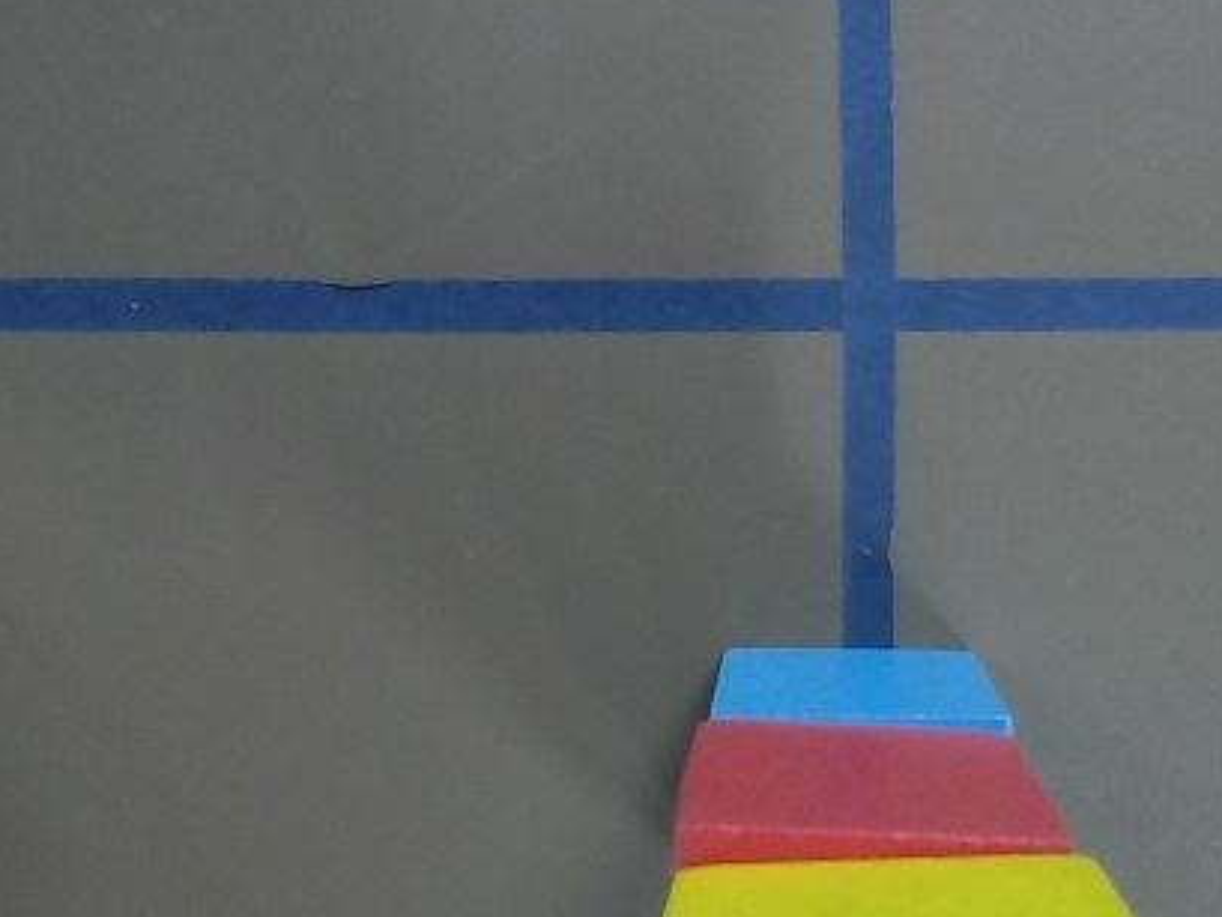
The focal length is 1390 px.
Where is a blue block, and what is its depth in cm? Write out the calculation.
Pixel: (775, 685)
Opposite edges: (719, 679), (1000, 693)
Size in the image = √((1000 − 719)² + (693 − 679)²) = 281 px
Actual size ≈ 4.9 cm
Distance from the camera = focal length × actual size ÷ size in the image = 1390 × 4.9 ÷ 281 = 24.2 cm
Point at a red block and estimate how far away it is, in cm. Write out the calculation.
Pixel: (775, 790)
Opposite edges: (683, 793), (1038, 781)
Size in the image = √((1038 − 683)² + (793 − 781)²) = 355 px
Actual size ≈ 4.9 cm
Distance from the camera = focal length × actual size ÷ size in the image = 1390 × 4.9 ÷ 355 = 19.2 cm
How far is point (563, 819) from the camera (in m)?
0.27
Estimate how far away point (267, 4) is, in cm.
25.6
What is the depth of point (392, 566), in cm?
26.5
